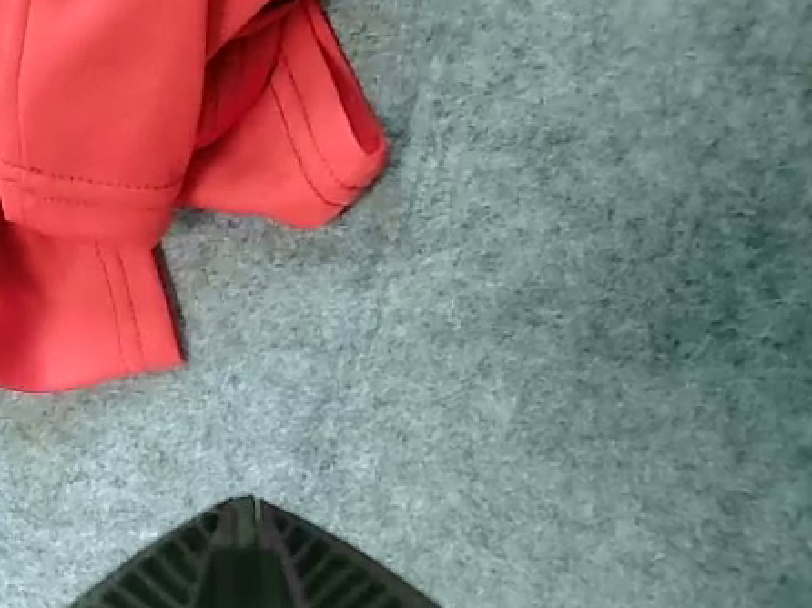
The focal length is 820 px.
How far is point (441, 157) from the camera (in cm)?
23.8
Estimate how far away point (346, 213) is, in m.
0.24
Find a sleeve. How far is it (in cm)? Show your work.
Location: (55, 126)
Endpoints: (5, 84), (198, 96)
Apparent size = √((198 - 5)² + (96 - 84)²) = 193 px
Physical size ≈ 4.7 cm
Distance = focal length × physical size / apparent size = 820 × 4.7 / 193 = 20.0 cm
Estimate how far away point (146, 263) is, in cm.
25.2
